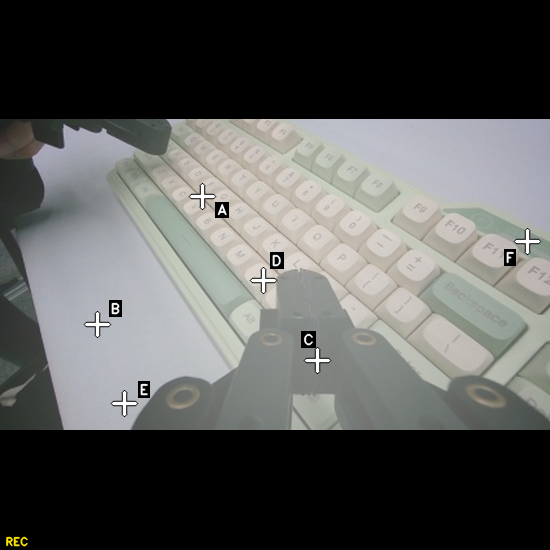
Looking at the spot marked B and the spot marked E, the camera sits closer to the spot marked E.
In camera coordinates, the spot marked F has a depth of 0.131m.
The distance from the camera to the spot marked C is 0.075m.
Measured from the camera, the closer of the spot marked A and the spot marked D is the spot marked D.
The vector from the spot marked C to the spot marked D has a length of 0.078m.
